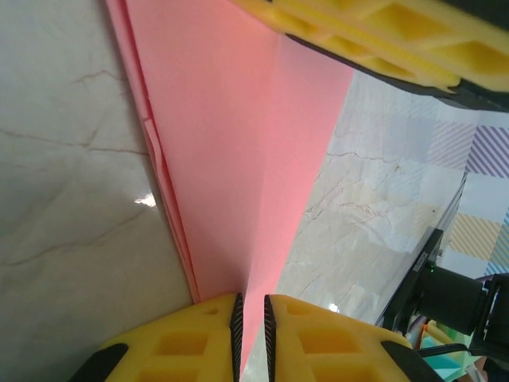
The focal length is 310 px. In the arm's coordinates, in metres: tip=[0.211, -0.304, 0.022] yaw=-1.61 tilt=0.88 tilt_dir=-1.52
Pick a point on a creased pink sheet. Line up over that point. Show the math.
Creased pink sheet: at (239, 103)
Spot straight below the gripper: (233, 299)
Error right in the picture ≈ 0.003 m
Error up in the picture ≈ 0.059 m
Picture right, in the arm's axes = (cos(yaw), sin(yaw)) = (cos(-1.61), sin(-1.61)) = (-0.039, -0.999)
Picture up, in the arm's axes = (-sin(yaw), cos(yaw)) = (0.999, -0.039)
Move = error right * picture right + error up * picture up = 0.003 * (-0.039, -0.999) + 0.059 * (0.999, -0.039) = (0.059, -0.005) m
New position = tip + move = (0.211, -0.304) + (0.059, -0.005) = (0.270, -0.309) m
Length of the move = sqrt(0.059^2 + (-0.005)^2) = 0.059 m
Already lined up (within 0.02 m)? 0.059 >= 0.02, so no
